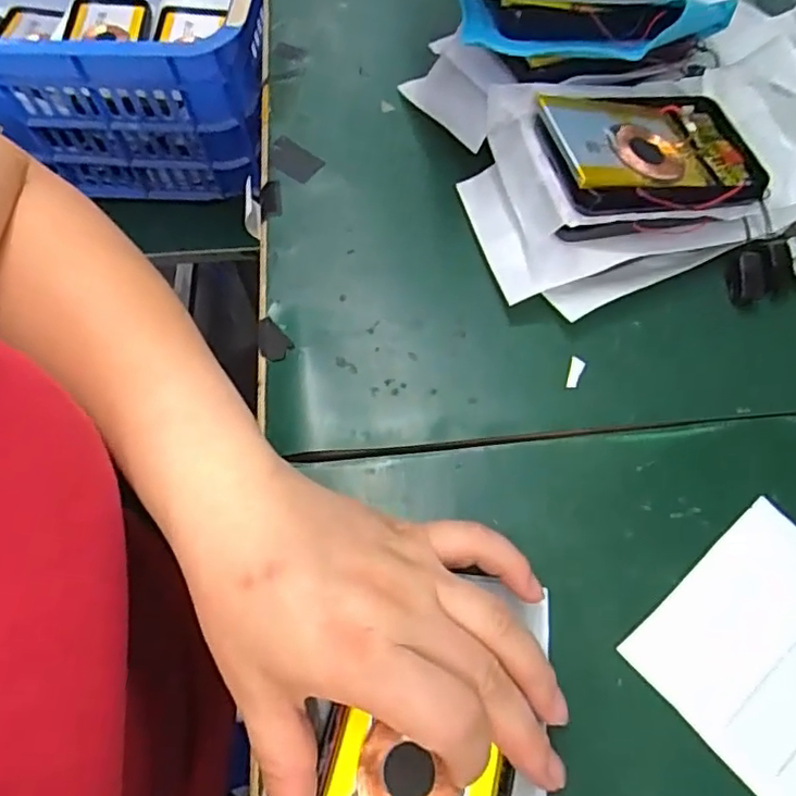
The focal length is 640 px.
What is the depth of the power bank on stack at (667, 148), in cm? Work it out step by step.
Edge pixels: (548, 158), (757, 159)
Physical span: about 10.9 cm
Span in the image = sqrt((757 - 548)^2 + (159 - 158)^2) = 209 px
Depth = focal length * physical span / span in the image = 640 * 10.9 / 209 = 33.4 cm
